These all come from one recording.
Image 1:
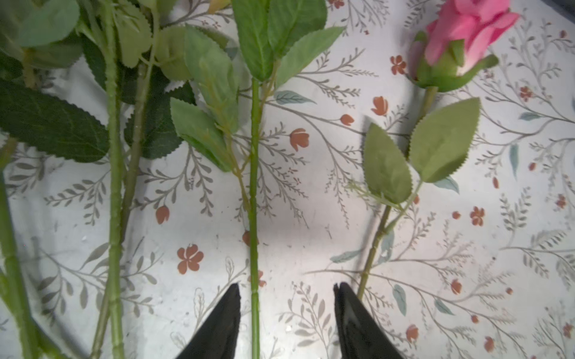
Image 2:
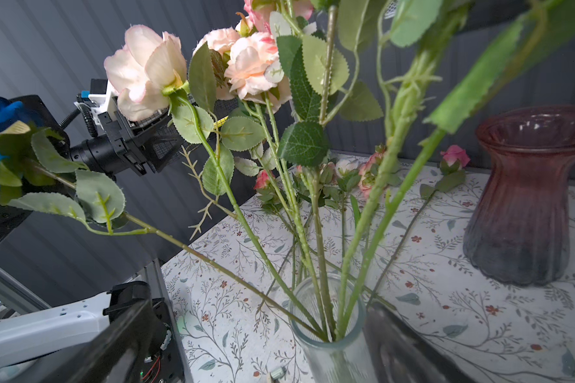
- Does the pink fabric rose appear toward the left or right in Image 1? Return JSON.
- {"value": "right"}
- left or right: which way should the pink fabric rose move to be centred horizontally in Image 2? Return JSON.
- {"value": "right"}
